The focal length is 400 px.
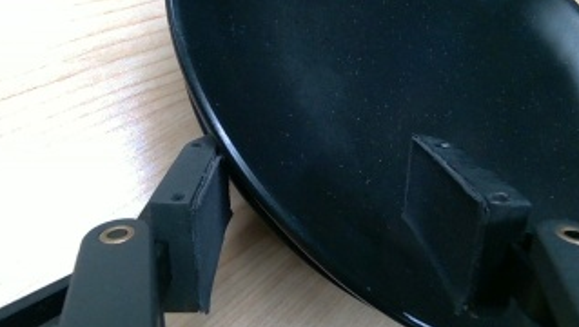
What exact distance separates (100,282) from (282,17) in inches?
5.15

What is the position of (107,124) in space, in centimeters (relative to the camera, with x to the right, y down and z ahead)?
(-6.3, -1.4, 13.6)

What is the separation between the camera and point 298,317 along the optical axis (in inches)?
5.28

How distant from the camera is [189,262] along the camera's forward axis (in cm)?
7.2

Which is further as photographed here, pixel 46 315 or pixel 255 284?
pixel 255 284

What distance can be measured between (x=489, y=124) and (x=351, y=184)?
0.09 metres

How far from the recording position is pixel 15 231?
114 mm

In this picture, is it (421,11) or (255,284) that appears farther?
(421,11)

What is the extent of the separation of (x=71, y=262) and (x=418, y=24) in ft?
0.60

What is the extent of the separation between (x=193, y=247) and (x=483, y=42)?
19.6 centimetres

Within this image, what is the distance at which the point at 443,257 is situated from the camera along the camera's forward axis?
8.3 centimetres

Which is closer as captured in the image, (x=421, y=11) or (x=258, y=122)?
(x=258, y=122)

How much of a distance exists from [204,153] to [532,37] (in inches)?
7.83

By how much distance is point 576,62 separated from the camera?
200 mm

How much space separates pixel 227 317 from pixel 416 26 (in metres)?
0.16

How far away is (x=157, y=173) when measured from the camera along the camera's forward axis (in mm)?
136

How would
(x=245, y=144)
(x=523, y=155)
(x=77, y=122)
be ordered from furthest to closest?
(x=523, y=155) > (x=77, y=122) > (x=245, y=144)

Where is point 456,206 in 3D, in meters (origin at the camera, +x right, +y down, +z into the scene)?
(0.033, 0.008, 0.079)

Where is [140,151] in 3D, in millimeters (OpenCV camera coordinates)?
(-52, -4, 137)

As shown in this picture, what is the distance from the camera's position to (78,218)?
12.1 centimetres

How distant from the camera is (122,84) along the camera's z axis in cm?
14.4

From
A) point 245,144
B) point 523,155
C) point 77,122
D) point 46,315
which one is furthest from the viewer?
point 523,155

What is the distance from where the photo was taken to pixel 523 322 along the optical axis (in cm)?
6.6
